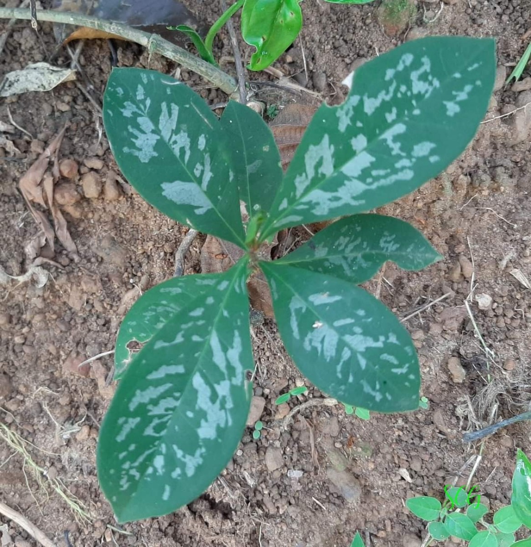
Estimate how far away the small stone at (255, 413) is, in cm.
37.8
